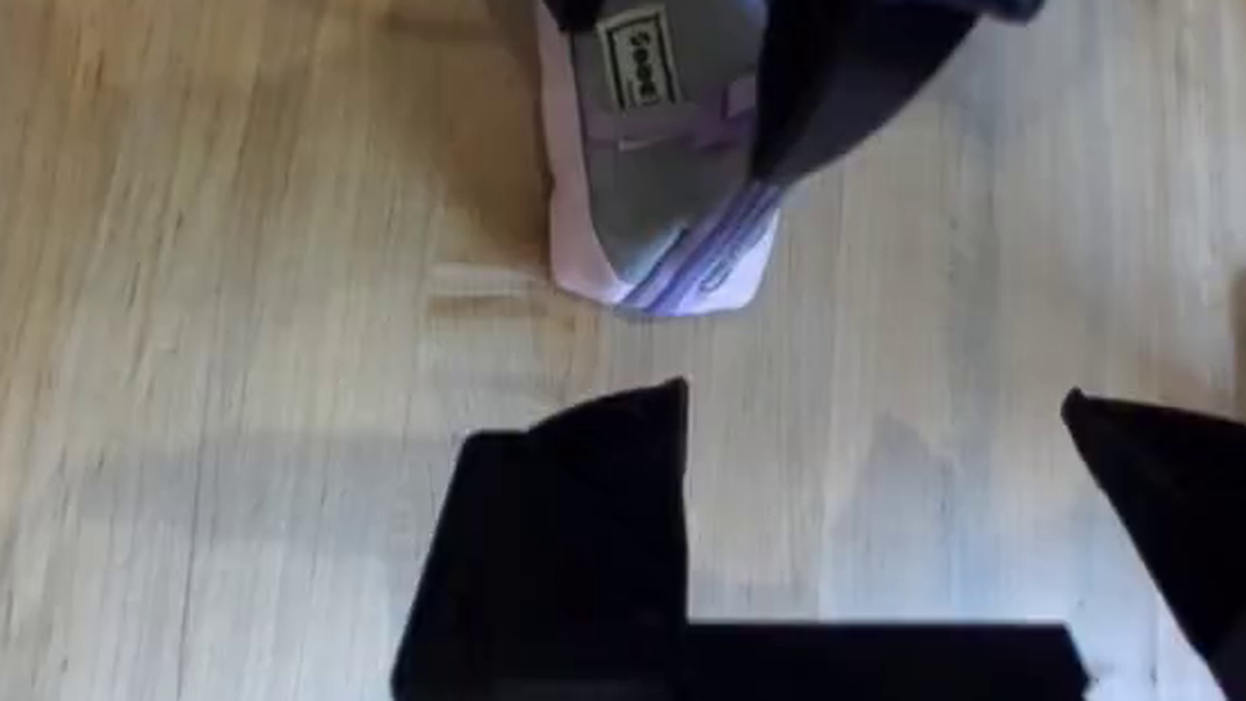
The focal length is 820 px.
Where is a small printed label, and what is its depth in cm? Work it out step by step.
Pixel: (638, 30)
Endpoints: (631, 12), (647, 104)
Size in the image = sqrt((647 - 631)^2 + (104 - 12)^2) = 93 px
Actual size ≈ 2.4 cm
Distance = focal length * actual size / size in the image = 820 * 2.4 / 93 = 21.2 cm
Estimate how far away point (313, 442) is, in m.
0.245
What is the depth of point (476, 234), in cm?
26.6
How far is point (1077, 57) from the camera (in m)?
0.341
